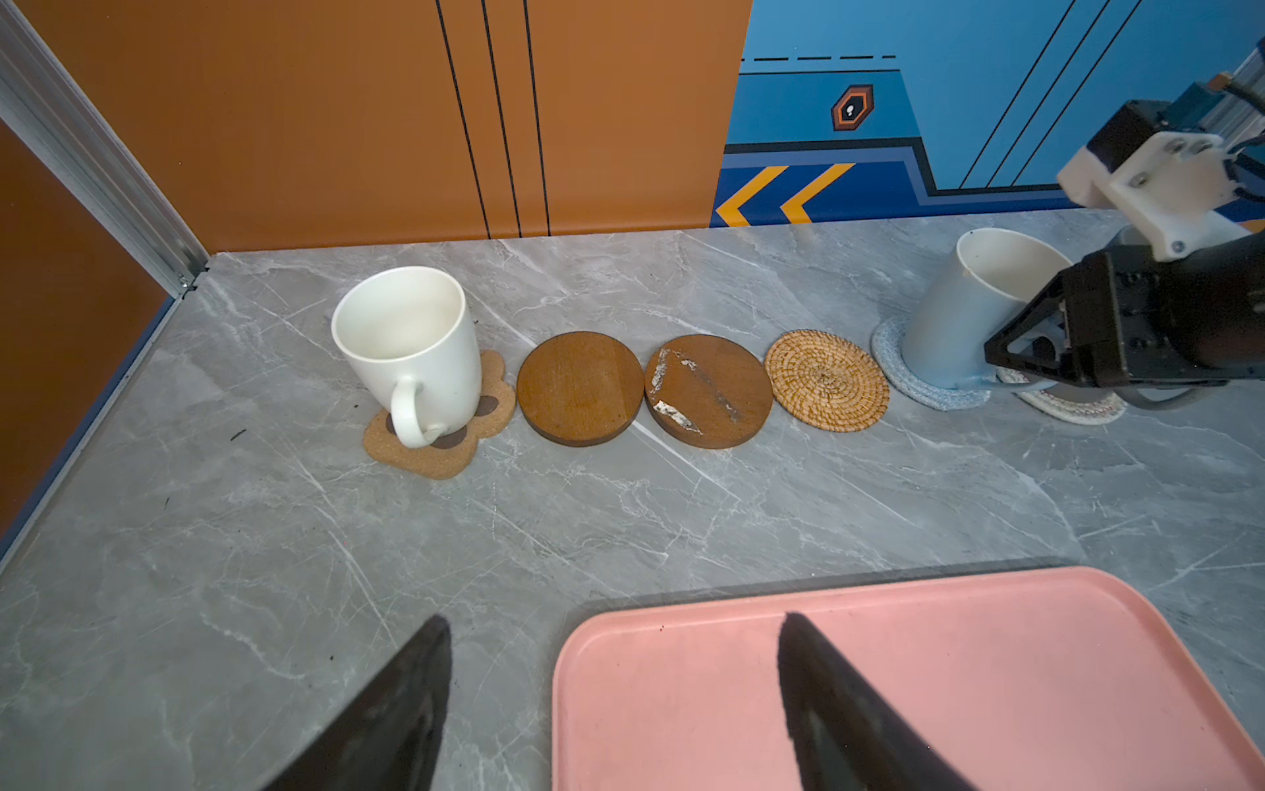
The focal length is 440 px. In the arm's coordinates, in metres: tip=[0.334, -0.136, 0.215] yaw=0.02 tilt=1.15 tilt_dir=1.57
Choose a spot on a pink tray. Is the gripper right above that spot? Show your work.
Pink tray: at (958, 684)
Spot straight below the gripper: (597, 728)
Error right in the picture ~ 0.214 m
Error up in the picture ~ 0.018 m
Picture right, in the arm's axes = (cos(yaw), sin(yaw)) = (cos(0.02), sin(0.02)) = (1.000, 0.020)
Picture up, in the arm's axes = (-sin(yaw), cos(yaw)) = (-0.020, 1.000)
Move = error right * picture right + error up * picture up = 0.214 * (1.000, 0.020) + 0.018 * (-0.020, 1.000) = (0.214, 0.022) m
Target = tip + move = (0.334, -0.136) + (0.214, 0.022) = (0.548, -0.114) m
Distance to move = sqrt(0.214**2 + 0.022**2) = 0.215 m
Lined up (within 0.02 m)? 0.215 >= 0.02, so no
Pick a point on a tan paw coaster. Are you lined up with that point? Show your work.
Tan paw coaster: at (423, 461)
Spot straight below the gripper: (597, 728)
Error right in the picture ~ -0.135 m
Error up in the picture ~ 0.156 m
Picture right, in the arm's axes = (cos(yaw), sin(yaw)) = (cos(0.02), sin(0.02)) = (1.000, 0.020)
Picture up, in the arm's axes = (-sin(yaw), cos(yaw)) = (-0.020, 1.000)
Move = error right * picture right + error up * picture up = -0.135 * (1.000, 0.020) + 0.156 * (-0.020, 1.000) = (-0.138, 0.153) m
Target = tip + move = (0.334, -0.136) + (-0.138, 0.153) = (0.196, 0.017) m
Distance to move = sqrt((-0.138)**2 + 0.153**2) = 0.206 m
Lined up (within 0.02 m)? 0.206 >= 0.02, so no
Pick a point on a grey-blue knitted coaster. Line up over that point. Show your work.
Grey-blue knitted coaster: at (886, 359)
Spot straight below the gripper: (597, 728)
Error right in the picture ~ 0.260 m
Error up in the picture ~ 0.254 m
Picture right, in the arm's axes = (cos(yaw), sin(yaw)) = (cos(0.02), sin(0.02)) = (1.000, 0.020)
Picture up, in the arm's axes = (-sin(yaw), cos(yaw)) = (-0.020, 1.000)
Move = error right * picture right + error up * picture up = 0.260 * (1.000, 0.020) + 0.254 * (-0.020, 1.000) = (0.255, 0.259) m
Target = tip + move = (0.334, -0.136) + (0.255, 0.259) = (0.589, 0.123) m
Distance to move = sqrt(0.255**2 + 0.259**2) = 0.363 m
Lined up before moving (within 0.02 m)? 0.363 >= 0.02, so no
